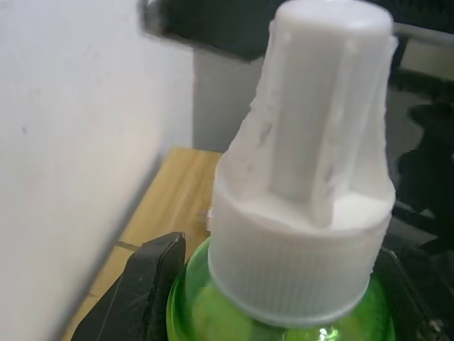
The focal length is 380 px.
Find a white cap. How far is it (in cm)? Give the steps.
Position in the image: (304, 197)
Endpoints: (225, 154), (386, 169)
Size in pixels = √((386 − 225)² + (169 − 154)²) = 162 px
True size ≈ 2.5 cm
Depth = focal length × true size ÷ size in pixels = 380 × 2.5 ÷ 162 = 5.9 cm
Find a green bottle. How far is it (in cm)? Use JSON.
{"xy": [280, 330], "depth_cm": 5.9}
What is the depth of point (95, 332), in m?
0.061
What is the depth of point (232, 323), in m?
0.061
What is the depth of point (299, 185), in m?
0.054
